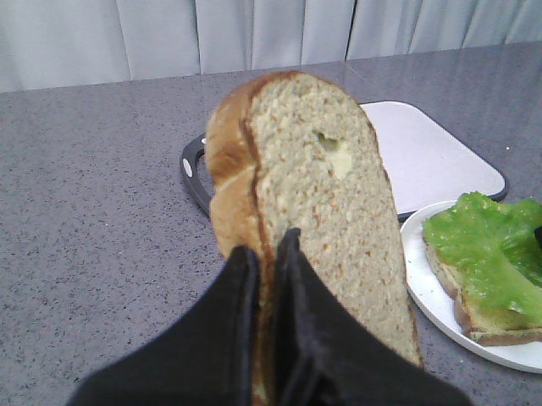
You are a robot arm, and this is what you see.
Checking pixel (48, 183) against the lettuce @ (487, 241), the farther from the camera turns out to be pixel (48, 183).
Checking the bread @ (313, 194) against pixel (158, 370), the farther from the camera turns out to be the bread @ (313, 194).
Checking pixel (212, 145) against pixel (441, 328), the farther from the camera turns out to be pixel (441, 328).
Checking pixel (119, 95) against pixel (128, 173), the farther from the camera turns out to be pixel (119, 95).
